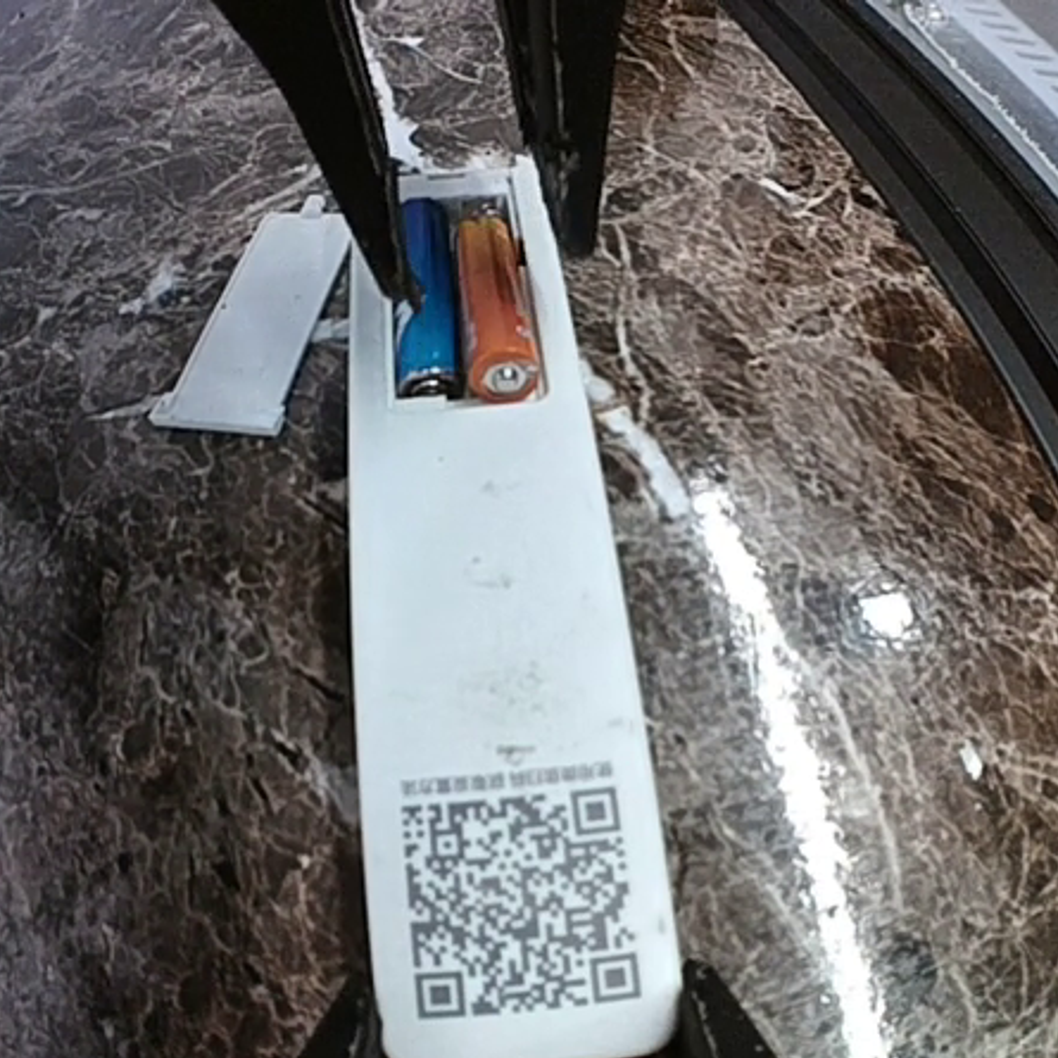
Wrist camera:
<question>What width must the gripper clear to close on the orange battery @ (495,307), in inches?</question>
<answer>0.4 inches</answer>
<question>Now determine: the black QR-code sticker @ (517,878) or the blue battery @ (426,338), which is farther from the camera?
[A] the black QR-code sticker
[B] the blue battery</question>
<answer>[B] the blue battery</answer>
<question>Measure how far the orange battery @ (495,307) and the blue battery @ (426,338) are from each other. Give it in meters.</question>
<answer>0.012 meters</answer>
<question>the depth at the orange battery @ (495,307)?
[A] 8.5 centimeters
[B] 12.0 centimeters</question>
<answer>[B] 12.0 centimeters</answer>
